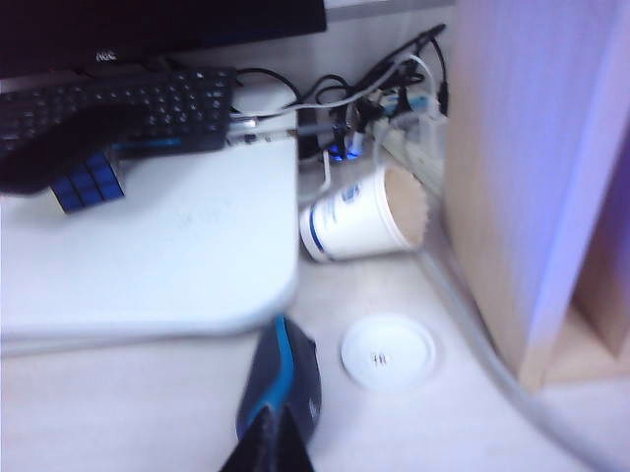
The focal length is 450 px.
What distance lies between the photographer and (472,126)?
0.34 m

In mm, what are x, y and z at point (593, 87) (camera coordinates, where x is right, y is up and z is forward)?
(113, 61, 186)

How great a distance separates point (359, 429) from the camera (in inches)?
11.63

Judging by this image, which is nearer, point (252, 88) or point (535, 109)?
point (535, 109)

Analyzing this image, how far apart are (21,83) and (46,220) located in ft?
1.06

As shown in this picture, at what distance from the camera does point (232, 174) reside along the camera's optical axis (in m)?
0.47

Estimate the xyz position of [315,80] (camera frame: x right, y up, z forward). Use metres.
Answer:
(-0.008, 0.233, 0.674)

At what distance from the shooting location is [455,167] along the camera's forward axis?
15.60 inches

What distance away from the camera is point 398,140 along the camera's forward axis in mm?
542

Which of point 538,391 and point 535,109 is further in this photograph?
point 538,391

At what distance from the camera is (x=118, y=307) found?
333 millimetres

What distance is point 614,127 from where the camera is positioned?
0.19 m

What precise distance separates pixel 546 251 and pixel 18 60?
0.63m

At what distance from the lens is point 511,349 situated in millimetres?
303

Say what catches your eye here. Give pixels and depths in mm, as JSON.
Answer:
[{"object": "phone", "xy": [59, 147], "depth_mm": 412}, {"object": "dark blue mouse", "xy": [281, 378], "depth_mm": 273}, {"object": "cube", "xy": [92, 183], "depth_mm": 436}, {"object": "white round cap", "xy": [389, 352], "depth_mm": 339}, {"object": "wooden partition", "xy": [522, 167], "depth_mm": 261}]

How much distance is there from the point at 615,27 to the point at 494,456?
0.24 m

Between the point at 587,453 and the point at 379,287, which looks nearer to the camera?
the point at 587,453

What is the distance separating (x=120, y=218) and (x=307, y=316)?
204 millimetres
